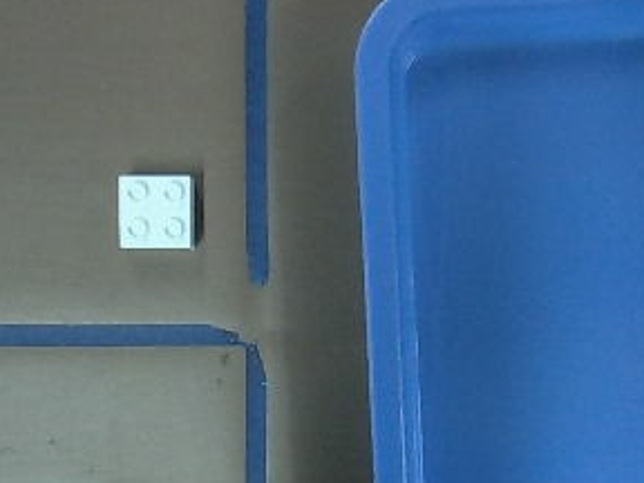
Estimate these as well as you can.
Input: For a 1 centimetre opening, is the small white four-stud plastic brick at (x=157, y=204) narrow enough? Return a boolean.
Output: false
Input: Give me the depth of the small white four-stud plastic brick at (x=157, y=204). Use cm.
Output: 47.0 centimetres
